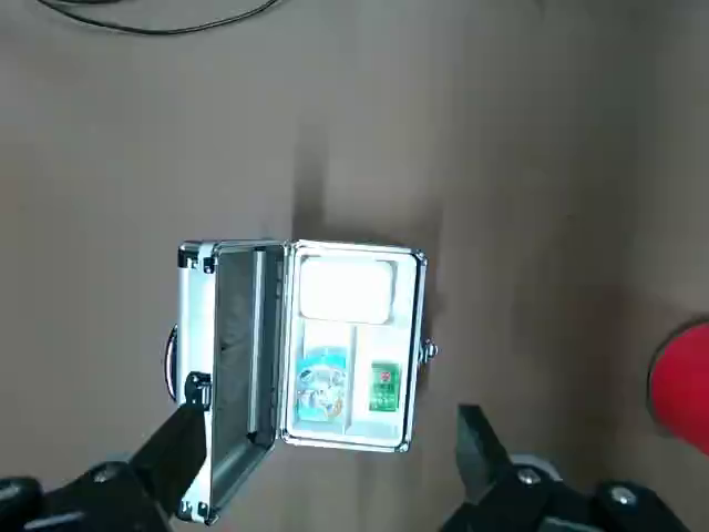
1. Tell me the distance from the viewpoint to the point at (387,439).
approx. 53.0 centimetres
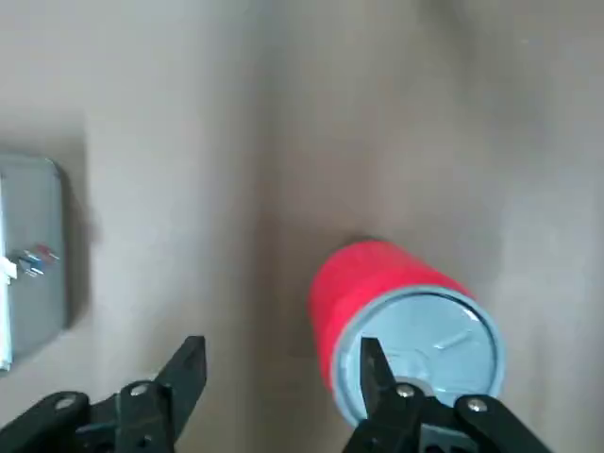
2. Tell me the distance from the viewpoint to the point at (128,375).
approx. 54.9 centimetres
